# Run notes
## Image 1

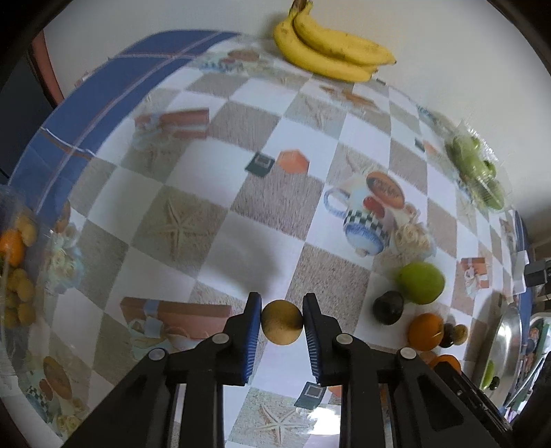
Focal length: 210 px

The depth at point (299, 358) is 5.3 inches.
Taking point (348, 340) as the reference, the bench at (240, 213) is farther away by 3.8 inches.
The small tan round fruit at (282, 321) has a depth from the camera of 3.9 inches.
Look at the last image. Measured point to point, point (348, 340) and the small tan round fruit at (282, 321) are 1.5 inches apart.
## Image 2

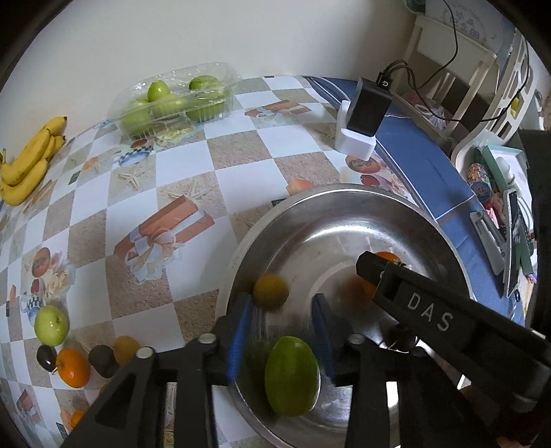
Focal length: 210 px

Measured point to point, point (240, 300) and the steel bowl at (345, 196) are 4.8 inches apart.
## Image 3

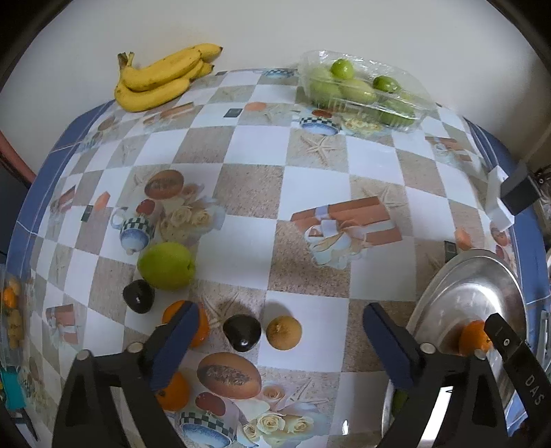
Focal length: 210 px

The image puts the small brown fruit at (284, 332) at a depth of 5.0 inches.
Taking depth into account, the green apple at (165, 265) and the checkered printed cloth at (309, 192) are 5.4 inches apart.
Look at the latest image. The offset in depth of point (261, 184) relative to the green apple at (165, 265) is 2.5 inches.
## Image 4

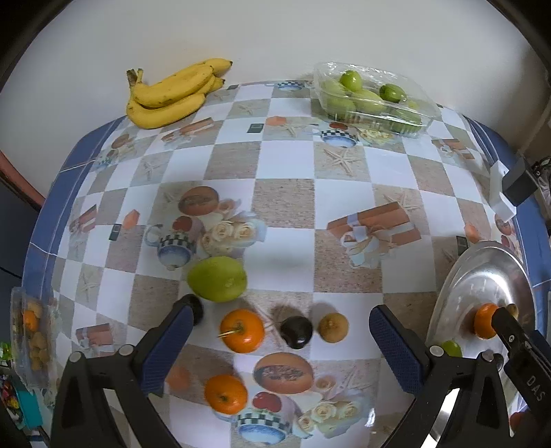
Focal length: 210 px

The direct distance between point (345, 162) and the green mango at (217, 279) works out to 7.5 inches.
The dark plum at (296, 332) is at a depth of 5.7 inches.
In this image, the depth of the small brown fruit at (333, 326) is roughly 5.6 inches.
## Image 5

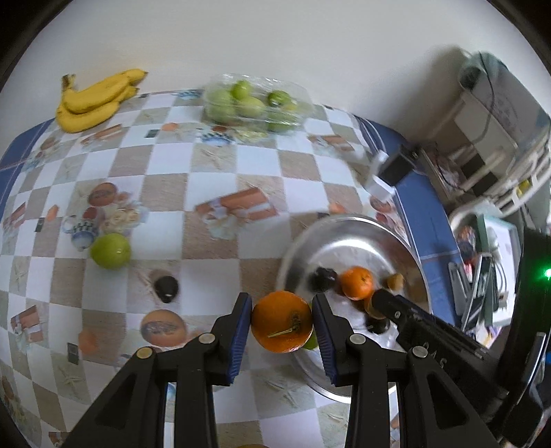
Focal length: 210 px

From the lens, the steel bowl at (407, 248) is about 10.4 inches away.
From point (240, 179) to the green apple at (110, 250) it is 7.3 inches.
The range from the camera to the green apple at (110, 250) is 6.5 inches.
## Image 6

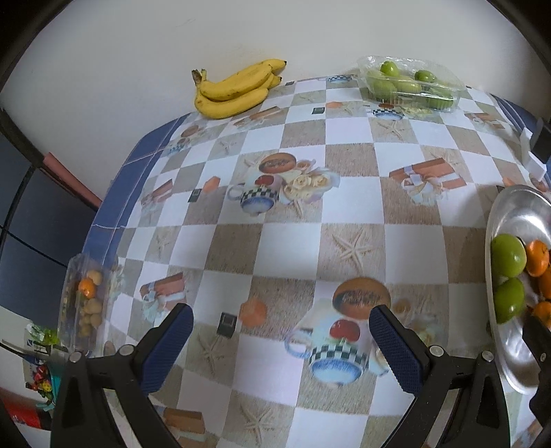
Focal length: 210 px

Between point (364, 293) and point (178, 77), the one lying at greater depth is point (178, 77).
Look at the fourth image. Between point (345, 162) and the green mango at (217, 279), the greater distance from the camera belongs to point (345, 162).
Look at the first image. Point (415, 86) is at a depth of 11.2 inches.
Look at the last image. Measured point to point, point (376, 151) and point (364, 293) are 6.9 inches apart.
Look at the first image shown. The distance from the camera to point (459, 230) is 8.2 inches.
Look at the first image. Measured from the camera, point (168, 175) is 6.6 inches away.
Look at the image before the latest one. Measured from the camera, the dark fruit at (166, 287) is 7.0 inches away.
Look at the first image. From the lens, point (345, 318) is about 5.9 inches away.
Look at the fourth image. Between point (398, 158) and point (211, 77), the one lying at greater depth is point (211, 77).
